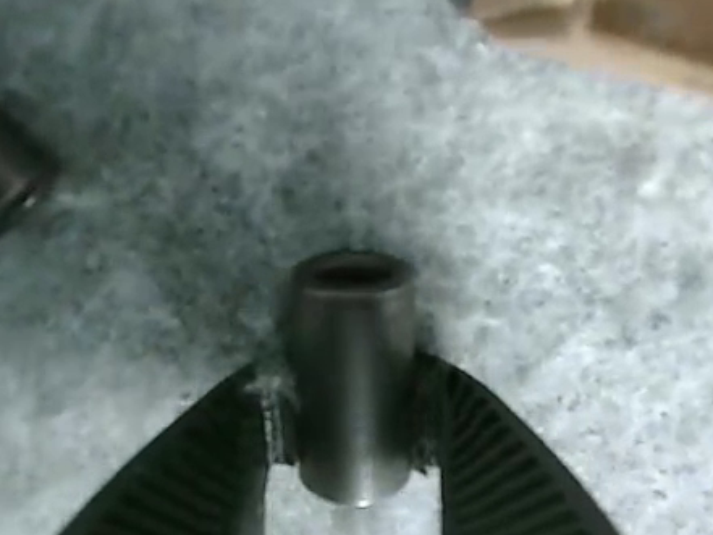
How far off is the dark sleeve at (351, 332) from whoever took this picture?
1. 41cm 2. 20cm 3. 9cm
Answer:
3
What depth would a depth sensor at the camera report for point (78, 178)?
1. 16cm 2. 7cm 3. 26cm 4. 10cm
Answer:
4
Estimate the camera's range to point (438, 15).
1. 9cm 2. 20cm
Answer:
1
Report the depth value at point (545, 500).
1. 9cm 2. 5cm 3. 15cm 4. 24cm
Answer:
1
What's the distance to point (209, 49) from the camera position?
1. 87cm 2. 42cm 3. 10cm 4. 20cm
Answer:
3
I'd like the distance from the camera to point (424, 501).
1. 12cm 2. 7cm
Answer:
1
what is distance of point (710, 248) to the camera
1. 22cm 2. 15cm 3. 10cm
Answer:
3
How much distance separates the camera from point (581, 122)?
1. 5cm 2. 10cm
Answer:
2
